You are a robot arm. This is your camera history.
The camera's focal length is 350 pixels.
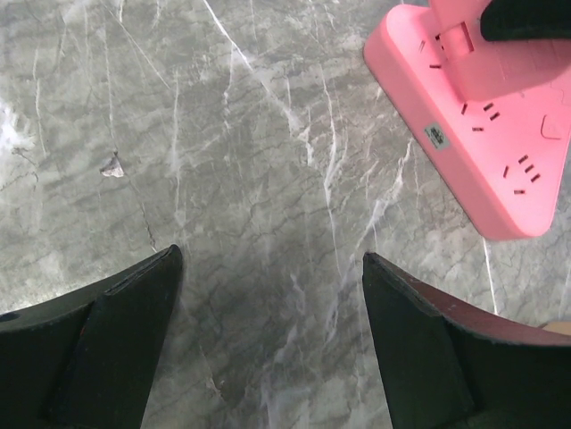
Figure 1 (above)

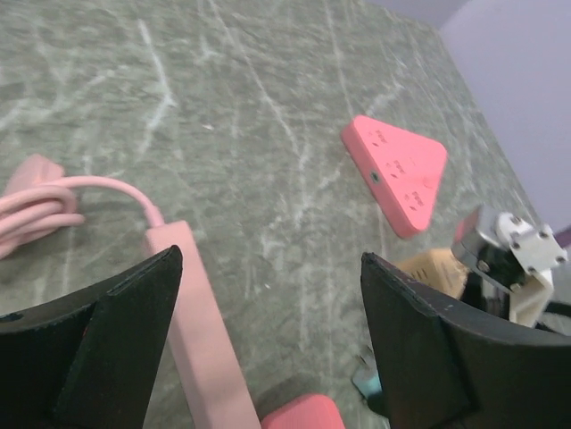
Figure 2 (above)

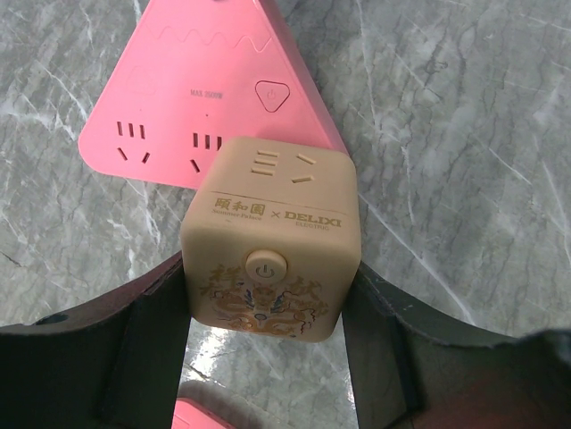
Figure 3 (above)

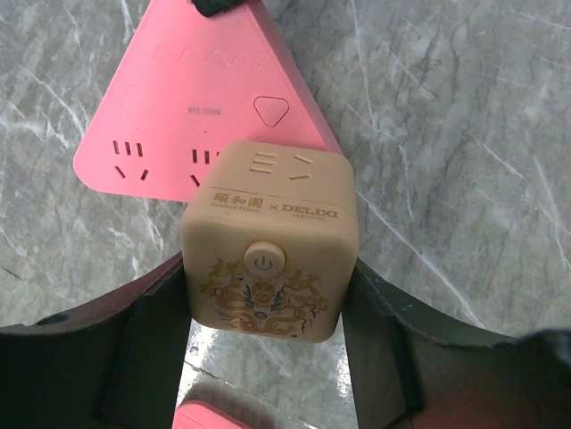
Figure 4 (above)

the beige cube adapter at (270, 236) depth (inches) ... 4.1
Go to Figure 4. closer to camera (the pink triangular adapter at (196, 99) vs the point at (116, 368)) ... point at (116, 368)
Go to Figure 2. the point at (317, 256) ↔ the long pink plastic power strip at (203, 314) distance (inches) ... 5.7
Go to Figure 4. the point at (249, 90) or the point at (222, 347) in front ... point at (249, 90)
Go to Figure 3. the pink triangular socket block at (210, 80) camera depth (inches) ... 6.5
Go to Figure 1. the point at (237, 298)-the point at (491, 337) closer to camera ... point at (491, 337)
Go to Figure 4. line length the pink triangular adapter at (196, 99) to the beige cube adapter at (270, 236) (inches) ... 3.4
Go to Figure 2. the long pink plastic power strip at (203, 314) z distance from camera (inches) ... 8.4
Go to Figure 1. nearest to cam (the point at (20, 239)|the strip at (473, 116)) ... point at (20, 239)
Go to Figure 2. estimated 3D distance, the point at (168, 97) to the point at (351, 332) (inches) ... 10.7
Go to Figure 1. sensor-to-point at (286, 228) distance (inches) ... 6.9
